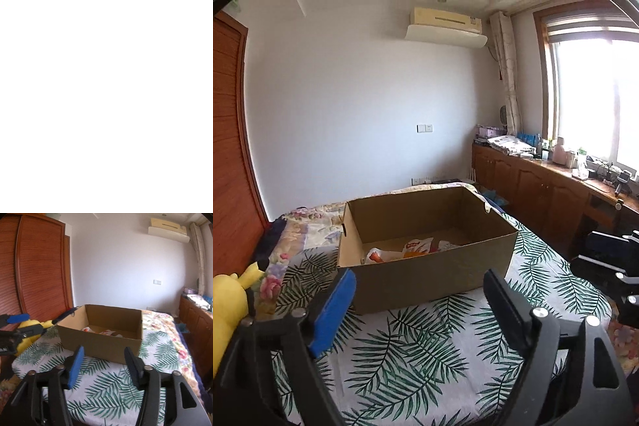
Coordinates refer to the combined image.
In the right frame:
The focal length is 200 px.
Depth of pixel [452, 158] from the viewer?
Pixel [452, 158] appears at a camera distance of 2.307 metres.
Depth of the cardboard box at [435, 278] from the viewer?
The cardboard box at [435, 278] appears at a camera distance of 0.317 metres.
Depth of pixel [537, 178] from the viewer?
Pixel [537, 178] appears at a camera distance of 1.439 metres.
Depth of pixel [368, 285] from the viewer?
Pixel [368, 285] appears at a camera distance of 0.281 metres.
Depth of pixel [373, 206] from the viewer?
Pixel [373, 206] appears at a camera distance of 0.473 metres.
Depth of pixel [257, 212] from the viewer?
Pixel [257, 212] appears at a camera distance of 0.900 metres.
